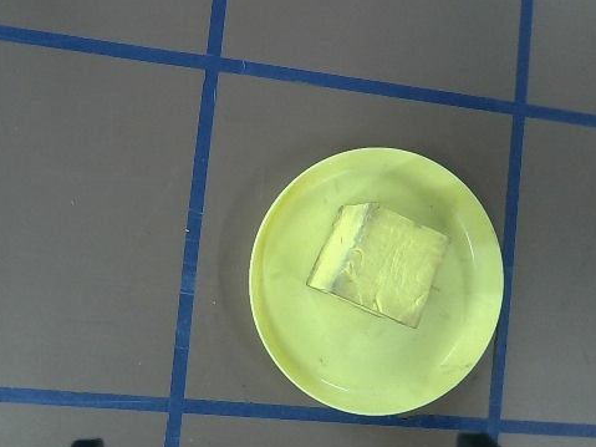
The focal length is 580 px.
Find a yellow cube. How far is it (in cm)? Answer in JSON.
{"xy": [377, 260], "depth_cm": 35.1}
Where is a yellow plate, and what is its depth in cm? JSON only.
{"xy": [361, 362], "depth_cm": 40.8}
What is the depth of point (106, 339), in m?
0.386
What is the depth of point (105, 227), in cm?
38.7
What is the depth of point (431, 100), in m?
0.423
